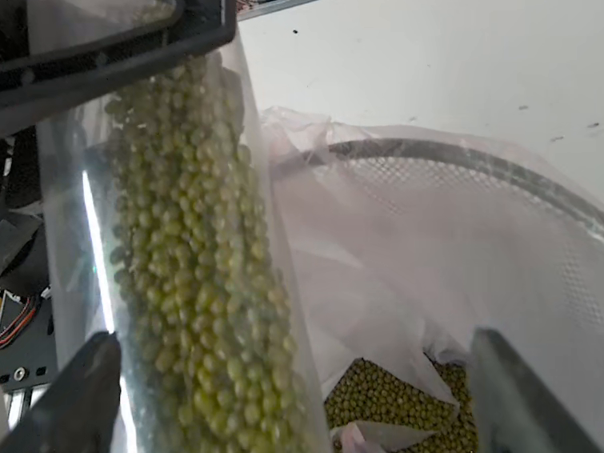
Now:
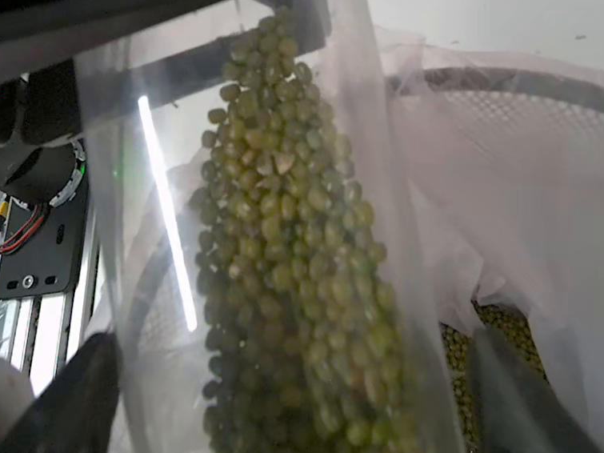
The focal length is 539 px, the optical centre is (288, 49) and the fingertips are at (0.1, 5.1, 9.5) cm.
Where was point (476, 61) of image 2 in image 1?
[373, 134]
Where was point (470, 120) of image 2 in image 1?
[370, 182]
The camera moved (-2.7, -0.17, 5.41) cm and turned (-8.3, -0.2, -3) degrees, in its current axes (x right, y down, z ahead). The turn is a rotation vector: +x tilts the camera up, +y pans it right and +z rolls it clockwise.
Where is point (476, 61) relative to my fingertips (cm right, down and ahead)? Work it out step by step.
Match in image 1: (373, 134)
Lens distortion: small
Without the rotation = (373, 134) rotated by (8.3, 0.2, 3) degrees = (371, 60)
Shift in x = 371 - 476 = -105 px
Pixels from centre = 371 - 288 = 83 px
Depth = (focal length · move right - pixels from centre · move ahead) / shift = (539 · (-2.7) - 83 · 5.41) / (-105) = (-1455.3 - 449.03) / (-105) = -1904.33 / (-105) = 18.1 cm
Right of the camera = (x - centre x) · depth / focal length = (476 - 288) · 18.1 / 539 = 6.3 cm
Down from the camera = (y - centre y) · depth / focal length = (61 - 49) · 18.1 / 539 = 0.4 cm
From the fingertips = (right, down, depth) - fingertips = (6.3, 0.4, 18.1) - (0.1, 5.1, 9.5) = (6.2, -4.7, 8.6) cm
Between the fingers? no
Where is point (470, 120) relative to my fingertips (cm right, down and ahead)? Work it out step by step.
Match in image 1: (370, 182)
Lens distortion: small
Without the rotation = (370, 182) rotated by (8.3, 0.2, 3) degrees = (365, 106)
Shift in x = 365 - 470 = -105 px
Pixels from centre = 365 - 288 = 77 px
Depth = (focal length · move right - pixels from centre · move ahead) / shift = (539 · (-2.7) - 77 · 5.41) / (-105) = (-1455.3 - 416.57) / (-105) = -1871.87 / (-105) = 17.8 cm
Right of the camera ≈ 6.0 cm
Down from the camera ≈ 2.2 cm
From the fingertips = (right, down, depth) - fingertips = (6.0, 2.2, 17.8) - (0.1, 5.1, 9.5) = (5.9, -2.9, 8.3) cm
Between the fingers? no
